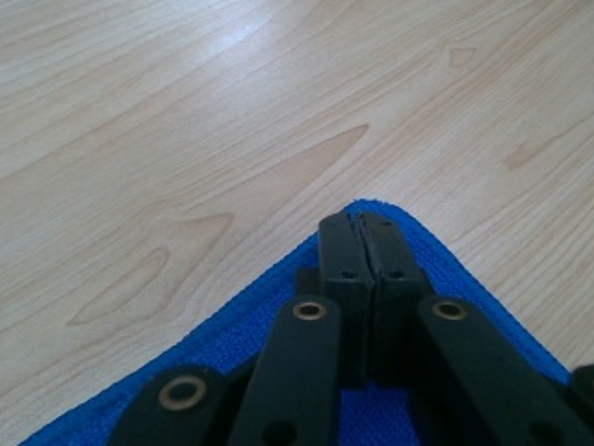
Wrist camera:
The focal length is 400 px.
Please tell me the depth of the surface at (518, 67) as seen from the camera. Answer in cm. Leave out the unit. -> 20.2
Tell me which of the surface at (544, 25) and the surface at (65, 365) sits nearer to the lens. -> surface at (65, 365)
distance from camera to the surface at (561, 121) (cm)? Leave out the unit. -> 18.6
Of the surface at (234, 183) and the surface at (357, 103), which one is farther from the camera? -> surface at (357, 103)
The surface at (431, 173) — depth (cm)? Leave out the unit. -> 16.5
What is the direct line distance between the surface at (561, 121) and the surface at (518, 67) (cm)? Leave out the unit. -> 3.7
